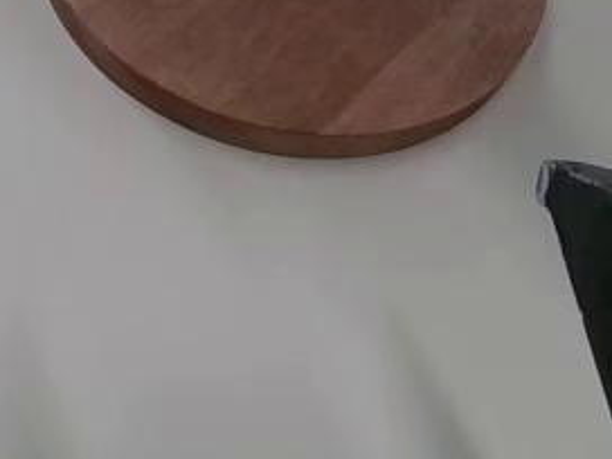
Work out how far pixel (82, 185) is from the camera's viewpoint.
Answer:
8.0 inches
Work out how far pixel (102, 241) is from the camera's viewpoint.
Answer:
7.8 inches
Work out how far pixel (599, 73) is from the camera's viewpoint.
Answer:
10.2 inches
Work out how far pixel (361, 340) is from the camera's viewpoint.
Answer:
8.1 inches
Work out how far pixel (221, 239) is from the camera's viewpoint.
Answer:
8.2 inches
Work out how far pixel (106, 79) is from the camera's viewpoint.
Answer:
8.5 inches
